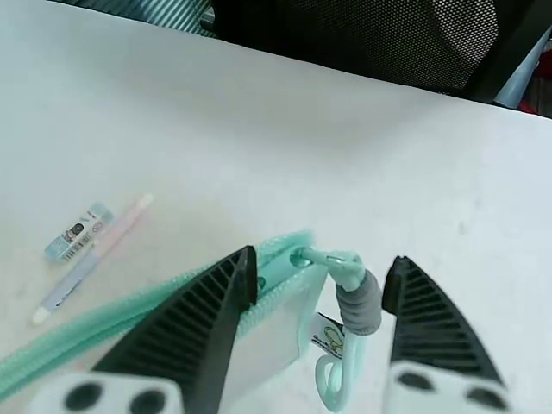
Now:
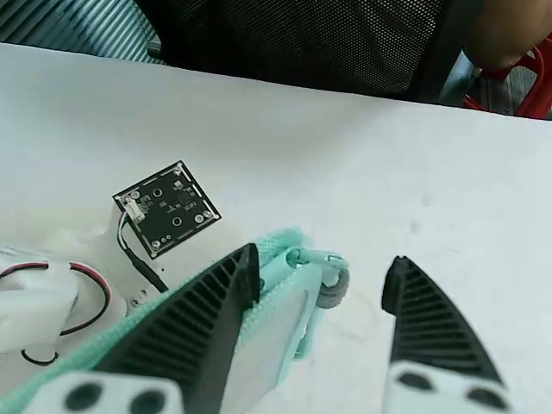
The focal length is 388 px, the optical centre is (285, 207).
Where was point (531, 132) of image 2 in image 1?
out of view
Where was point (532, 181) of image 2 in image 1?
out of view
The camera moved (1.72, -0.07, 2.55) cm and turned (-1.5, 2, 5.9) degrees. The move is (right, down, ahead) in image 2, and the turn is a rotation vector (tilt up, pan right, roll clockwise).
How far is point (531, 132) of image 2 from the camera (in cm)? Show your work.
In image 1: out of view, so can't triangulate
Depth by eye ≈ 32.9 cm
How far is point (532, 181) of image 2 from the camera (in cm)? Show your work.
In image 1: out of view, so can't triangulate
Depth by eye ≈ 31.4 cm
